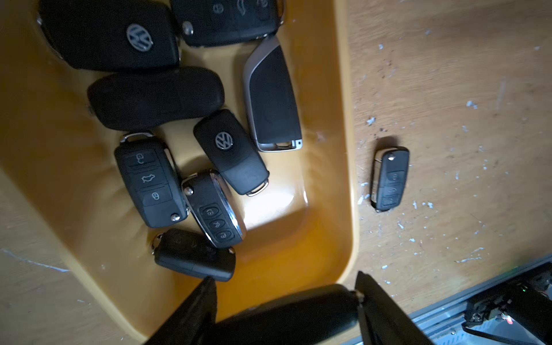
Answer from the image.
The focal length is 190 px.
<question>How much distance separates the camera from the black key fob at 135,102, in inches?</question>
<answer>4.7</answer>
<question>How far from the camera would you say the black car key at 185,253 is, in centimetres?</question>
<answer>16.0</answer>
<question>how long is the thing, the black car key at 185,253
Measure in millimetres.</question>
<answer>69</answer>
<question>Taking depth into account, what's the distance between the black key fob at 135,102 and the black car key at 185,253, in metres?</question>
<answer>0.111</answer>
